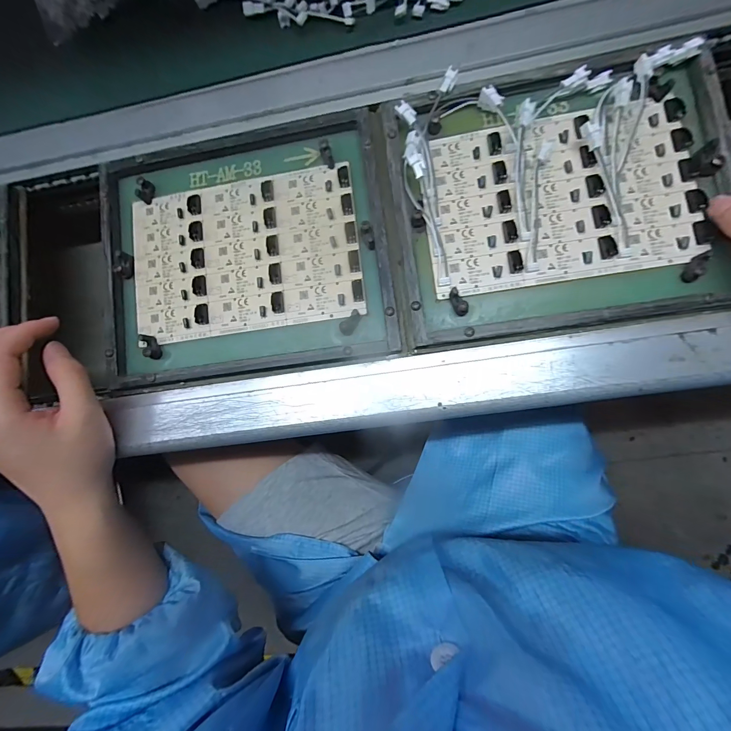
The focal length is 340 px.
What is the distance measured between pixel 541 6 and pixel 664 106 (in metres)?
0.130

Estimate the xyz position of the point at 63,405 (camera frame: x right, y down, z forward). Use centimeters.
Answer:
(-20.6, 2.8, 23.3)

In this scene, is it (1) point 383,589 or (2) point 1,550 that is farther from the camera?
(2) point 1,550

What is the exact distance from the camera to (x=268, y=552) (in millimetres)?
410

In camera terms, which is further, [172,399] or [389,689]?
[172,399]

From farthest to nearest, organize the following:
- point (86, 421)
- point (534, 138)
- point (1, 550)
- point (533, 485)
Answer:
point (1, 550) > point (533, 485) > point (534, 138) > point (86, 421)

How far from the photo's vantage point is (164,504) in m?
1.000

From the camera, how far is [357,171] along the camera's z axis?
0.279 m

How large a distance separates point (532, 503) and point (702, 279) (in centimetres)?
27.3

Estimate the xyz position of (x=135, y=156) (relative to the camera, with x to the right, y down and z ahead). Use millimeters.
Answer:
(-197, -180, 292)

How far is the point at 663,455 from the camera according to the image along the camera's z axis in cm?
90.6

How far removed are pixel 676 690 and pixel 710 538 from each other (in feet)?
3.294

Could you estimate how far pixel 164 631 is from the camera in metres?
0.262

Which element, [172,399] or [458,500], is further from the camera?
[458,500]

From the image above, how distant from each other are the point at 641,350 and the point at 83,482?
0.405m

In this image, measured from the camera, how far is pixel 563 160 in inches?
10.19

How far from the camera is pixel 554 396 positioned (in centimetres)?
23.9

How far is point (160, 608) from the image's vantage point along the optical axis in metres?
0.273

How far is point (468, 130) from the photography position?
0.274 metres

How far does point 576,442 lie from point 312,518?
0.348 meters

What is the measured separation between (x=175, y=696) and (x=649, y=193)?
1.711ft

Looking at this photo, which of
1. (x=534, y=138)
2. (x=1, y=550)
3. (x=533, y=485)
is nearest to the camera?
(x=534, y=138)

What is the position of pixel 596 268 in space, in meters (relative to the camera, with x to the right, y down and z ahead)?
(0.170, -0.072, 0.252)
